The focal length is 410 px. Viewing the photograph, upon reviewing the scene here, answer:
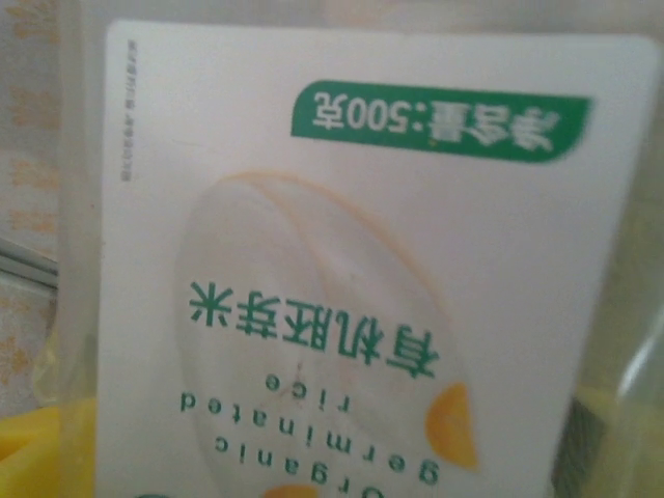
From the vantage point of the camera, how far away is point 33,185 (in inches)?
16.86

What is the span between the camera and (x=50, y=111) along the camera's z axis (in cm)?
35.1

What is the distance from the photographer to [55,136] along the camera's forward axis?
0.376 meters

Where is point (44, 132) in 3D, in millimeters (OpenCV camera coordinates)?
(-259, -108, 370)

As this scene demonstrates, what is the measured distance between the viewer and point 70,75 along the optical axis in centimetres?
32.5

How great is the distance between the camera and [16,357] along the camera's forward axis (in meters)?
0.510

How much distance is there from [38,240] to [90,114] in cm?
24.6

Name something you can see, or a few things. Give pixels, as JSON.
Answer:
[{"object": "rice package", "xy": [363, 291]}]

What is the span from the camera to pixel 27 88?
0.328m

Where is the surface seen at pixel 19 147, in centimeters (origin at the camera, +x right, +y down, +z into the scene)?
(-29.0, -9.6, 38.1)

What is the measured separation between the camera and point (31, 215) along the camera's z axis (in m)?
0.472

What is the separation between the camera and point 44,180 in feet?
1.389
